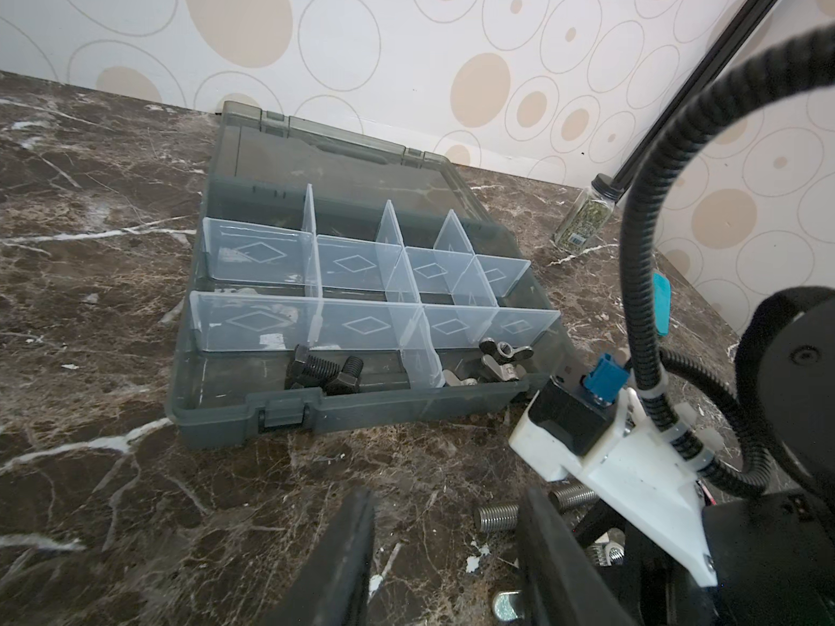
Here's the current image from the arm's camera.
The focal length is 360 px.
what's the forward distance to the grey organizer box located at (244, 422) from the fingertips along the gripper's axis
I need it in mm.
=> Around 87 mm to go.
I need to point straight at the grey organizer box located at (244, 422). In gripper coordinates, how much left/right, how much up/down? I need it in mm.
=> Shift 105 mm left and 53 mm down.
